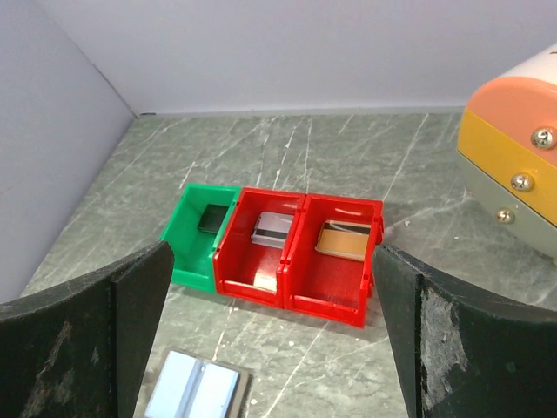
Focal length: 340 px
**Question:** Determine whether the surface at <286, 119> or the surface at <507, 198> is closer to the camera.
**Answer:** the surface at <507, 198>

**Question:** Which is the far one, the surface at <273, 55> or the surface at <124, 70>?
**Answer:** the surface at <124, 70>

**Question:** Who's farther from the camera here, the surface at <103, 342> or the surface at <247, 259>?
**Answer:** the surface at <247, 259>

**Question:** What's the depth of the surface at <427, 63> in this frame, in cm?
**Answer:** 61.3 centimetres

